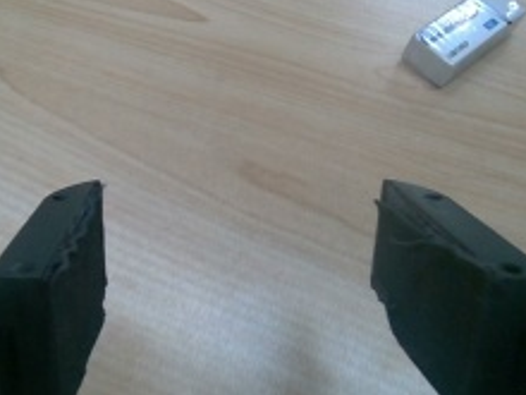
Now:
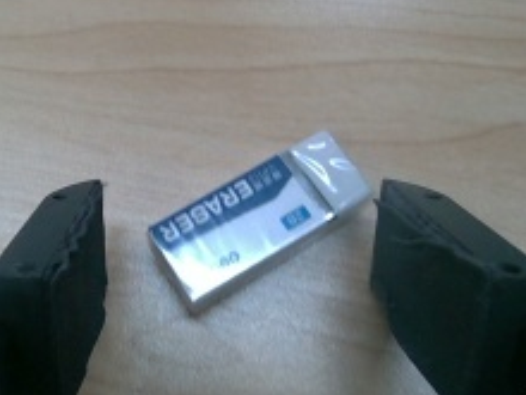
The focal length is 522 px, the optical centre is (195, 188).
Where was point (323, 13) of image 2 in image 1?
out of view
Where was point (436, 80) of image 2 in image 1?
out of view
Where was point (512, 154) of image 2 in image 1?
out of view
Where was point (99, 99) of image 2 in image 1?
out of view
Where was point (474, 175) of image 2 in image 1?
out of view
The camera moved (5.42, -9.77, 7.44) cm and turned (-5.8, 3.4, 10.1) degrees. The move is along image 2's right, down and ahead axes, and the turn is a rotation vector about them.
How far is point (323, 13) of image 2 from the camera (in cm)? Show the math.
Same point in image 1: out of view, so can't triangulate
Estimated depth ≈ 13.3 cm
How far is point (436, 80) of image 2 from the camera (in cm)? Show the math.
Same point in image 1: out of view, so can't triangulate
Estimated depth ≈ 12.5 cm
